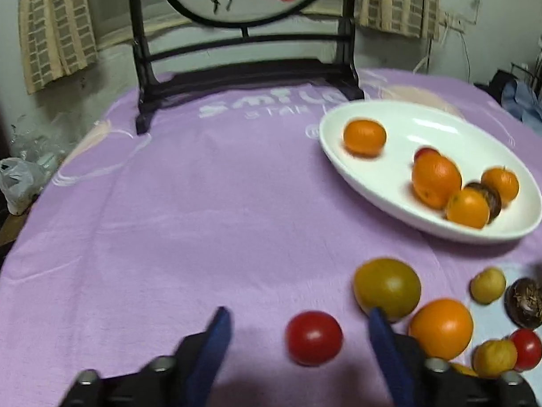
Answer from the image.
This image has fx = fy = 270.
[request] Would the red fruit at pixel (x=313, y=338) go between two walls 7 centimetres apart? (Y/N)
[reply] Y.
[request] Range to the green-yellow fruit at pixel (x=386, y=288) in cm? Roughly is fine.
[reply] ~14 centimetres.
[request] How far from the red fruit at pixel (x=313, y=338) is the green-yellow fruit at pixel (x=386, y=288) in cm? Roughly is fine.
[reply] ~5 centimetres.
